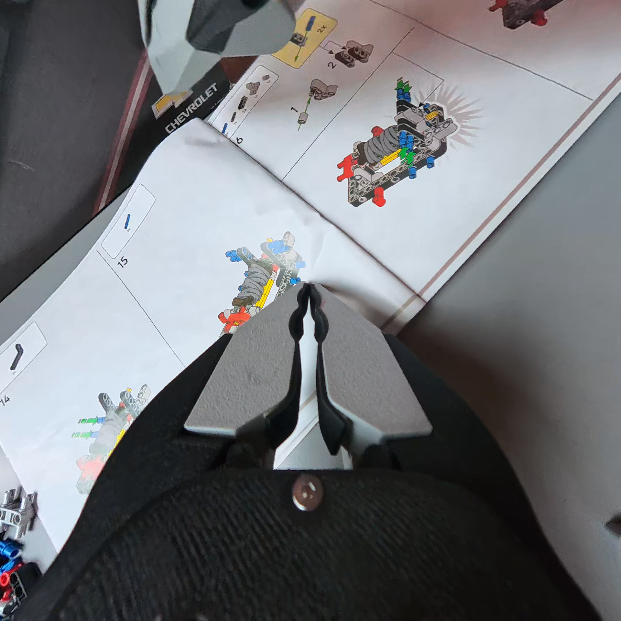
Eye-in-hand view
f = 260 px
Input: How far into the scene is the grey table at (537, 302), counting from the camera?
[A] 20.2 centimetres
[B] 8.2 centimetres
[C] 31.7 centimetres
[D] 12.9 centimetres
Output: [D]
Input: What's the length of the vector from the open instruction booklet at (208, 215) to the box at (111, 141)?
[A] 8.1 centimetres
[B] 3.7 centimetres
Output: [A]
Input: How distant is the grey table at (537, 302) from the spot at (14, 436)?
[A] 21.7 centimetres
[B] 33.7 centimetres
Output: [B]
